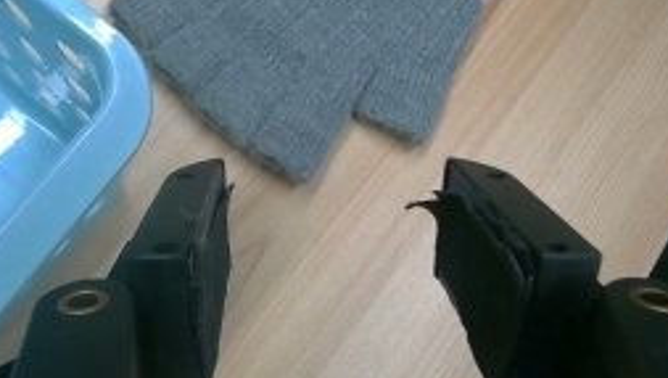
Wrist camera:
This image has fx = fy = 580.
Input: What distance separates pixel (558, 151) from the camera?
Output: About 23.4cm.
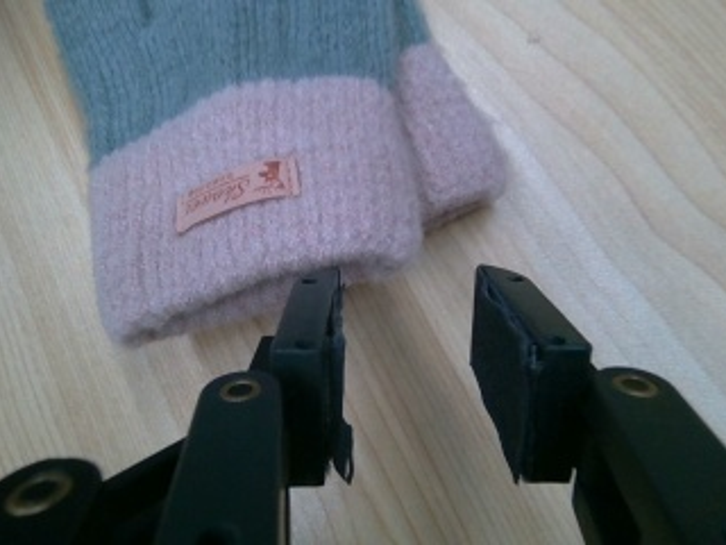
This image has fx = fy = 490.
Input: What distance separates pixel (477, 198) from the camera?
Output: About 13.5cm.
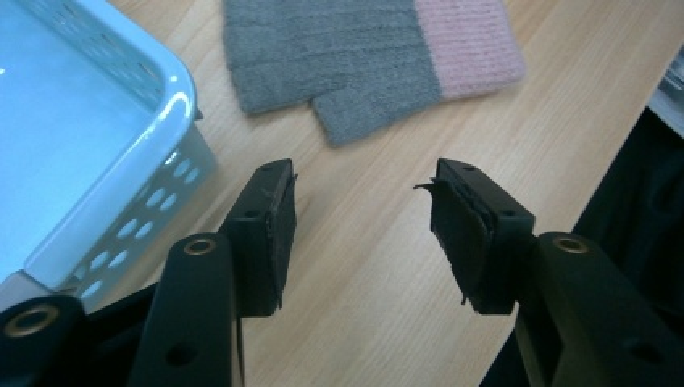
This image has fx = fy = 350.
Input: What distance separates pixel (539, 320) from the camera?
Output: About 6.9cm.
